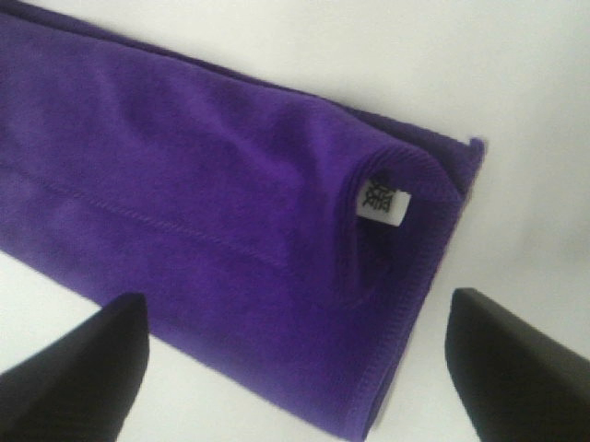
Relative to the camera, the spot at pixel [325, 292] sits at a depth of 17.4 centimeters.
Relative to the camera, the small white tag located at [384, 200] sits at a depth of 16.2 centimeters.
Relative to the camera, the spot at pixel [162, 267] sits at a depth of 20.3 centimeters.
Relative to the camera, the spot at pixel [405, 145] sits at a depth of 14.4 centimeters.
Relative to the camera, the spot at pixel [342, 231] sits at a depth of 15.7 centimeters.
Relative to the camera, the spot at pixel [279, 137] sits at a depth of 16.7 centimeters.
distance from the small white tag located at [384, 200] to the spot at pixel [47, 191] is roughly 16.5 centimeters
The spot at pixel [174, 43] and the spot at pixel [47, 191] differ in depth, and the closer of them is the spot at pixel [174, 43].
